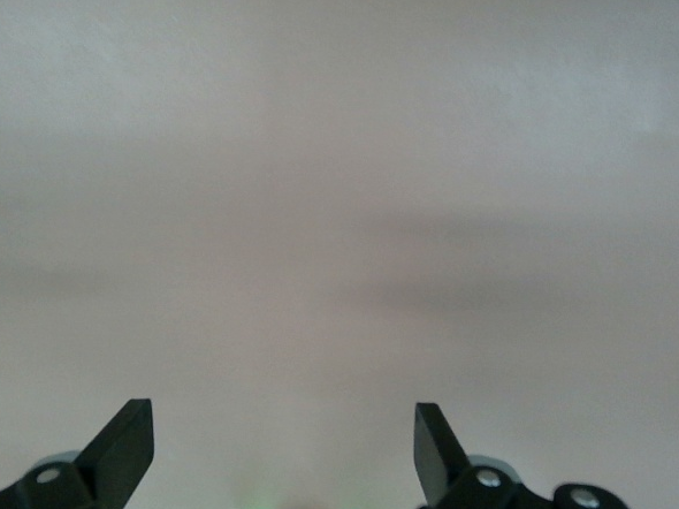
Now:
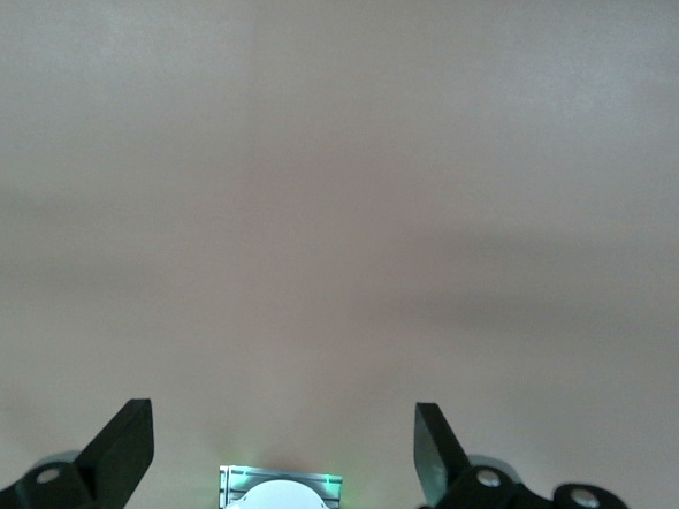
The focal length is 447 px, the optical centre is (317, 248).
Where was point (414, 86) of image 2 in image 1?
[428, 142]
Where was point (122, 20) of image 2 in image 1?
[137, 83]
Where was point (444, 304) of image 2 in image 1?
[459, 346]
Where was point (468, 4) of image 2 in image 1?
[478, 63]
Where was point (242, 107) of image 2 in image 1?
[259, 165]
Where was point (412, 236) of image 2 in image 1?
[427, 283]
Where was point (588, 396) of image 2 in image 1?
[596, 425]
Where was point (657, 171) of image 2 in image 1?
[654, 213]
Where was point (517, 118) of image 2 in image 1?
[525, 168]
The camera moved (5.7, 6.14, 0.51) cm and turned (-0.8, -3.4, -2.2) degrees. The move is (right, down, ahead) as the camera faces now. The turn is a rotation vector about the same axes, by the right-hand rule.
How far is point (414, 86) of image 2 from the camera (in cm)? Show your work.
Match in image 1: (428, 142)
Lens distortion: small
Corrected for the turn = (428, 142) rotated by (0.8, 3.4, 2.2) degrees = (461, 138)
Parallax in y = 138 - 86 = 52 px
Pixels from centre = 138 - 248 = -110 px
Depth = (focal length * move down - pixels from centre * move ahead) / parallax = (447 * 6.14 - (-110) * 0.51) / 52 = (2744.58 - (-56.1)) / 52 = 2800.68 / 52 = 53.9 cm
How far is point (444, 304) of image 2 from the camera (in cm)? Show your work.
Match in image 1: (459, 346)
Lens distortion: small
Corrected for the turn = (459, 346) rotated by (0.8, 3.4, 2.2) degrees = (484, 347)
Parallax in y = 347 - 304 = 43 px
Pixels from centre = 347 - 248 = 99 px
Depth = (focal length * move down - pixels from centre * move ahead) / parallax = (447 * 6.14 - 99 * 0.51) / 43 = (2744.58 - 50.49) / 43 = 2694.09 / 43 = 62.7 cm
